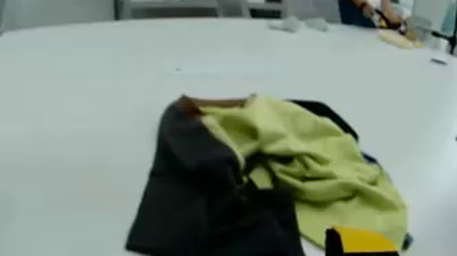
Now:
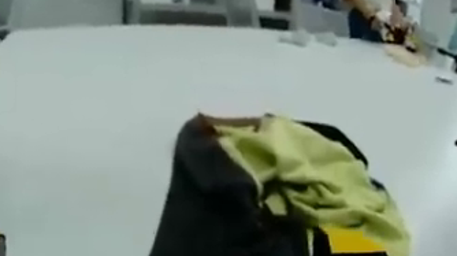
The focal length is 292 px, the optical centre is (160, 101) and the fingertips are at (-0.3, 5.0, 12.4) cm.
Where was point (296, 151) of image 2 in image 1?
[280, 125]
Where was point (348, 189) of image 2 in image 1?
[337, 161]
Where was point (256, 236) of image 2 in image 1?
[240, 210]
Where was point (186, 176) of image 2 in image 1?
[170, 156]
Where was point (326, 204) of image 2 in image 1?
[314, 176]
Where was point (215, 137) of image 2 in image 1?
[198, 117]
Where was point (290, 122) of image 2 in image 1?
[277, 100]
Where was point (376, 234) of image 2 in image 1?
[369, 206]
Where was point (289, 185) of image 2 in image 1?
[273, 158]
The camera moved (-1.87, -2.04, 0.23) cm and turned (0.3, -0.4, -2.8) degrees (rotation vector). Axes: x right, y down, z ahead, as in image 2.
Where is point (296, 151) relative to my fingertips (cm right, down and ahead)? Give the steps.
In image 1: (280, 125)
Lens distortion: too large to triangulate
Depth ≈ 29.2 cm
Right of the camera ≈ 14.8 cm
Down from the camera ≈ 5.4 cm
Offset = (right, down, depth) - fingertips = (14.8, 5.4, 29.2) - (-0.3, 5.0, 12.4) = (15.1, 0.4, 16.8) cm
Would the fingertips close on that exact spot? no
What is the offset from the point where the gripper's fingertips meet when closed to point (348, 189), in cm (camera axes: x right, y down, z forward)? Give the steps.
In image 1: (337, 161)
Lens distortion: too large to triangulate
Depth ≈ 26.7 cm
Right of the camera ≈ 21.0 cm
Down from the camera ≈ 9.8 cm
Offset = (right, down, depth) - fingertips = (21.0, 9.8, 26.7) - (-0.3, 5.0, 12.4) = (21.3, 4.8, 14.3) cm
Would the fingertips close on that exact spot? no
